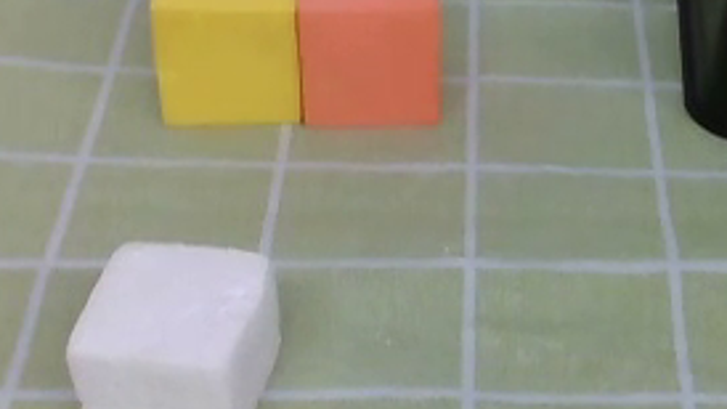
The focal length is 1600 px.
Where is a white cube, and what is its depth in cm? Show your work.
Location: (173, 346)
Opposite edges: (71, 332), (274, 358)
Size in pixels = sqrt((274 - 71)**2 + (358 - 332)**2) = 205 px
Physical size ~ 4.3 cm
Distance from the camera = focal length * physical size / size in pixels = 1600 * 4.3 / 205 = 33.6 cm
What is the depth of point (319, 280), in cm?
39.0
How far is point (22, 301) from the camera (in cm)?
37.9
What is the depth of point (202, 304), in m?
0.340
